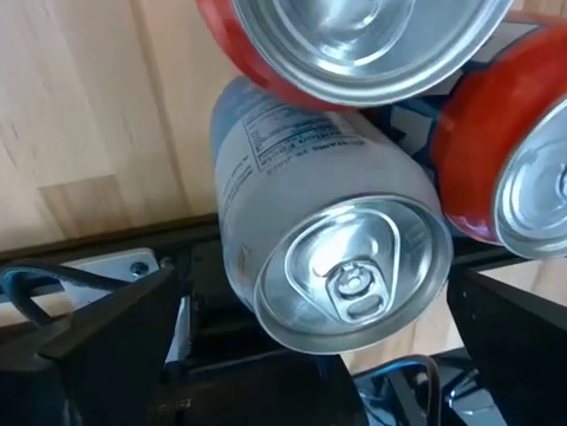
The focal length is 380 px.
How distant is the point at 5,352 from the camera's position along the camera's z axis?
60mm

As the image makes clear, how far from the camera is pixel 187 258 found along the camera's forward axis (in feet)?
0.67

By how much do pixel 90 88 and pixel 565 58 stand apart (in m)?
0.18

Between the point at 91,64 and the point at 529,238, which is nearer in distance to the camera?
the point at 529,238

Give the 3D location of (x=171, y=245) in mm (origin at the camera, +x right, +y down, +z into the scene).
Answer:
(-59, 17, 200)

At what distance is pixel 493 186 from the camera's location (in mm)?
99

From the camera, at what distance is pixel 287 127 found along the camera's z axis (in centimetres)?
11.0

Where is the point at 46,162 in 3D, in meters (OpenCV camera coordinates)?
(-0.117, -0.025, 0.187)

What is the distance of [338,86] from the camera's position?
86mm

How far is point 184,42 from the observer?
171 millimetres

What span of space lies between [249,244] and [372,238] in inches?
1.18

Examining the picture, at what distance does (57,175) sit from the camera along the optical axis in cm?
19.1

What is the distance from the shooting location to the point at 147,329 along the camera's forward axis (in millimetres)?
84

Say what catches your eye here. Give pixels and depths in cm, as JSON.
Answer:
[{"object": "silver-grey can", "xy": [332, 256], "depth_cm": 9.3}]

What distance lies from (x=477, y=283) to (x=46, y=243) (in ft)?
0.70

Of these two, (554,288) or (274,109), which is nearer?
(274,109)

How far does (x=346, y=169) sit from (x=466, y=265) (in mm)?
199
